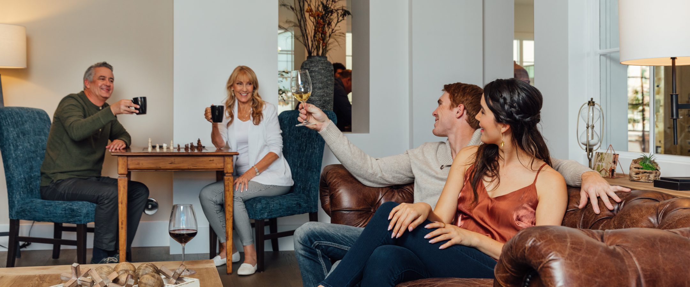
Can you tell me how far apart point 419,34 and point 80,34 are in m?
2.51

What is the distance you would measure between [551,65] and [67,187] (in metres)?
2.79

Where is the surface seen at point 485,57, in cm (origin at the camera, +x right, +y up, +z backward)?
(109, 67, -409)

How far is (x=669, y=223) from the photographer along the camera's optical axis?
4.22ft

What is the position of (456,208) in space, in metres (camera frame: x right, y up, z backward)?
(0.40, -0.23, -1.86)

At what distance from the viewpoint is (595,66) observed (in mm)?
2471

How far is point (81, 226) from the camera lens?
9.86ft

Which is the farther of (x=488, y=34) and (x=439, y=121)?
(x=488, y=34)

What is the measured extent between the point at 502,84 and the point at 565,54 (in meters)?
1.01

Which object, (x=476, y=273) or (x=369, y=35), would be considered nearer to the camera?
(x=476, y=273)

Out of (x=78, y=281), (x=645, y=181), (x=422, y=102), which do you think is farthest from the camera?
(x=422, y=102)

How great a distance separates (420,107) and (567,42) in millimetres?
1428

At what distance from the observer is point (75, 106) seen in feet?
10.4

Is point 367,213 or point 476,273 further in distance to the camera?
point 367,213

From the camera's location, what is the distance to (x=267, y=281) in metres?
2.95

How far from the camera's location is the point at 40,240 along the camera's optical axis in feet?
10.2

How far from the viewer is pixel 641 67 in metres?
2.29

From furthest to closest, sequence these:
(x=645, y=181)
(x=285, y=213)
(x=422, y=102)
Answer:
(x=422, y=102) > (x=285, y=213) > (x=645, y=181)

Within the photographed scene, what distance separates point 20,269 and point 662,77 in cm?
256

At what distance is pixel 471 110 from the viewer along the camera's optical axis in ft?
7.22

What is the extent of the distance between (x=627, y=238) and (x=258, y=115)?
8.84 ft

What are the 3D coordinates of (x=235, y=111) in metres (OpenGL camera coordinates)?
(-0.71, 0.21, -3.44)

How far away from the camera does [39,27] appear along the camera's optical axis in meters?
3.83
